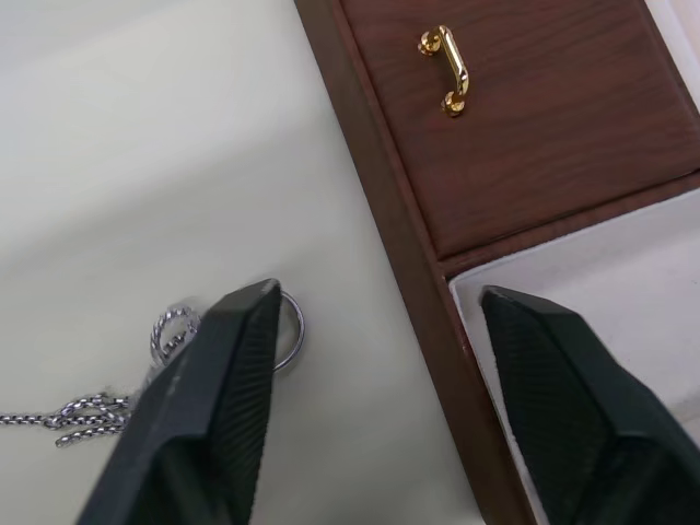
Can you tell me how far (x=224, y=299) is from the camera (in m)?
0.099

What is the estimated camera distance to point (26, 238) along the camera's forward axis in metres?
0.105

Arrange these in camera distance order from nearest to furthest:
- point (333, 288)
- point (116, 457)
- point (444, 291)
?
point (116, 457) → point (444, 291) → point (333, 288)

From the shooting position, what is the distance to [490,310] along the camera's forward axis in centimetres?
10.6

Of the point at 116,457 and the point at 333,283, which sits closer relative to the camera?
the point at 116,457

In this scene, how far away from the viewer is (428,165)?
3.65 inches

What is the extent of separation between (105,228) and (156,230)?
0.013 metres

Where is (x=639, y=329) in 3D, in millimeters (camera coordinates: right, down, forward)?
(82, 18, 117)

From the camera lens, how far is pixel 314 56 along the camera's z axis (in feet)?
0.410

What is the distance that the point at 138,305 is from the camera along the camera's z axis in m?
0.106

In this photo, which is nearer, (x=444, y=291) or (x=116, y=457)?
(x=116, y=457)

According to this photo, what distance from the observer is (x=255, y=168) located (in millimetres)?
116

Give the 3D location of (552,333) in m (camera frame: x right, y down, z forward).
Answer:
(0.037, 0.012, 0.076)

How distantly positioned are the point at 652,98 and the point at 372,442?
112 millimetres

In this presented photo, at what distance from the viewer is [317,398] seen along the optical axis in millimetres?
106

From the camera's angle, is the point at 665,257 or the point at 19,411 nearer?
the point at 19,411

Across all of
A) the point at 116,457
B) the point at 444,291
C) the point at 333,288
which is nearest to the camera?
the point at 116,457

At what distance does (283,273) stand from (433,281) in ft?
0.137

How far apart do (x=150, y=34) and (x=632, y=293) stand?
0.155m

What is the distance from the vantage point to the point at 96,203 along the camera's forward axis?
0.109 meters

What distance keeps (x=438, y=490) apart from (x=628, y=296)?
0.075 m

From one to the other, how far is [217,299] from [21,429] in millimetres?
53

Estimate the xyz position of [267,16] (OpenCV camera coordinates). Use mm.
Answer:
(-24, -74, 125)
